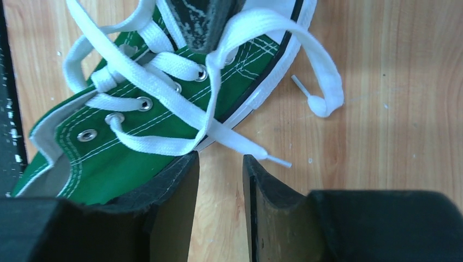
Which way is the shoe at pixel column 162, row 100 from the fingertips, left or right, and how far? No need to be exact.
Left: 28 millimetres
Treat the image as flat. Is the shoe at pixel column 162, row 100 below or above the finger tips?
Above
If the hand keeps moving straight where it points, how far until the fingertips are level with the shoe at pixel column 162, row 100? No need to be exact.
7 millimetres
